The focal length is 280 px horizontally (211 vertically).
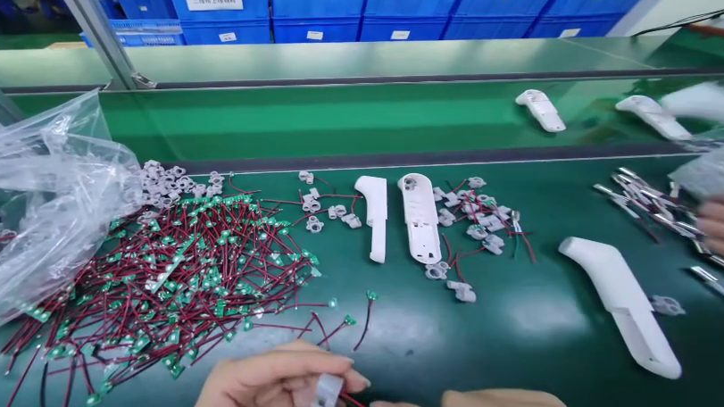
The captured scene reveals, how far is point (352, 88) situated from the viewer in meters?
0.61

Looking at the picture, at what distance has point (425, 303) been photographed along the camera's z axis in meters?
0.34

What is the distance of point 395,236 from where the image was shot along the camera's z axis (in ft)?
1.23

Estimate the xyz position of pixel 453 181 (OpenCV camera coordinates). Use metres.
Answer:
(0.126, -0.046, 0.453)

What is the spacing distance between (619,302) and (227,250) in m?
0.38

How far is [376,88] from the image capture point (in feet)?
2.08

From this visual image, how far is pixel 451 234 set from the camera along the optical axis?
0.39 meters

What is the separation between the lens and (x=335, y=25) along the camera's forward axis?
4.649ft

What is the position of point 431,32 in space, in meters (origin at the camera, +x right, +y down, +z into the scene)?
(0.449, -1.404, 1.649)

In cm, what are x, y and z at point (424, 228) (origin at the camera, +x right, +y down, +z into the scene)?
(6.7, 3.4, 36.9)

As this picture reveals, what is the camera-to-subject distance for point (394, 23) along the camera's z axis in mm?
1520

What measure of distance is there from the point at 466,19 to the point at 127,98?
2023mm

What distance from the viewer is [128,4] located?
1542mm

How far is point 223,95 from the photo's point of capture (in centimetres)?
54.1

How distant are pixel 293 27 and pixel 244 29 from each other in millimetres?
286

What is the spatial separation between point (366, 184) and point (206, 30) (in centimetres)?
172.3

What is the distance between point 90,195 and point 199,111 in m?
0.44
